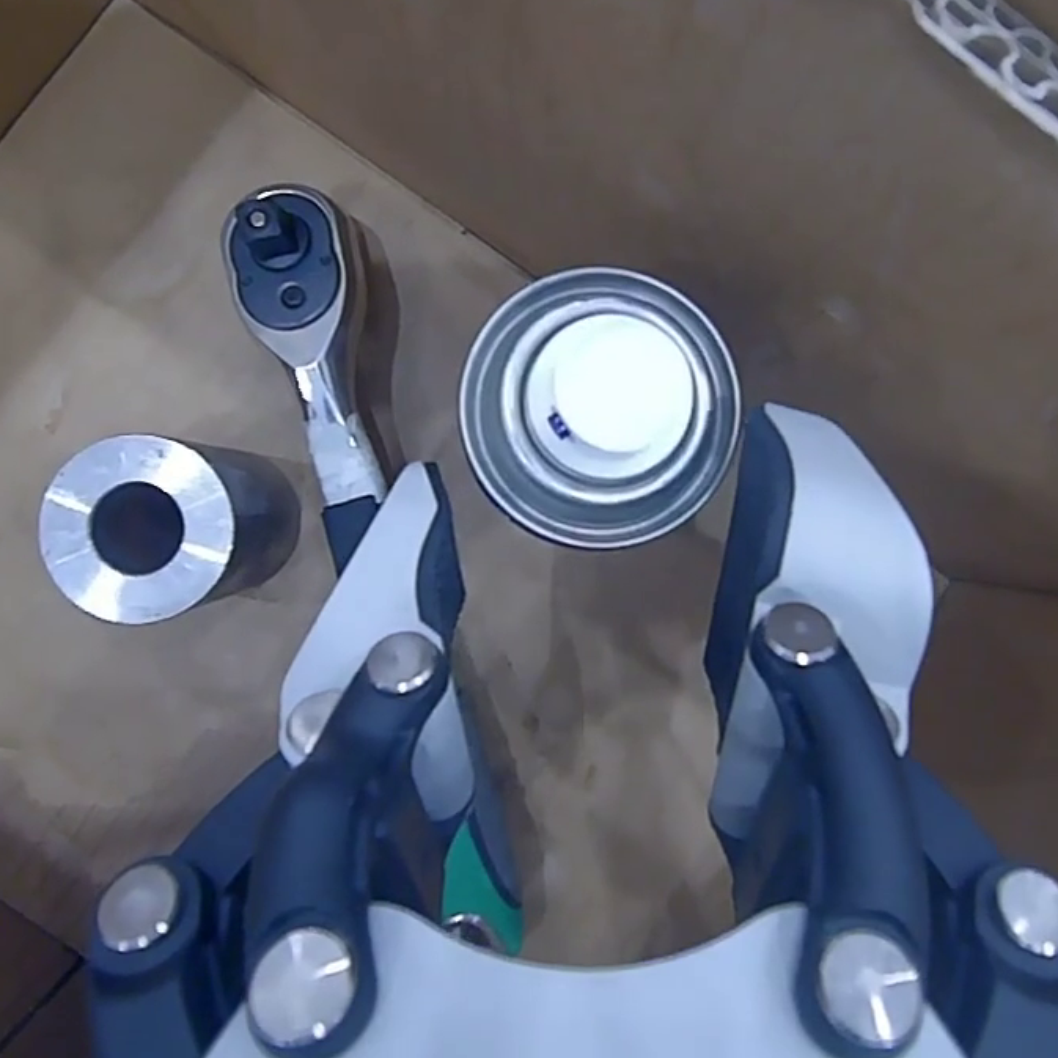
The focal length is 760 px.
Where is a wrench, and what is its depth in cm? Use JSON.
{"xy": [282, 269], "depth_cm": 18.1}
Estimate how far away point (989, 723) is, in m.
0.181
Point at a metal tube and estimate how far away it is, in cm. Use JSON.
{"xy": [140, 530], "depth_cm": 15.8}
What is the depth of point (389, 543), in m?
0.103
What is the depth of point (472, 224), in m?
0.205
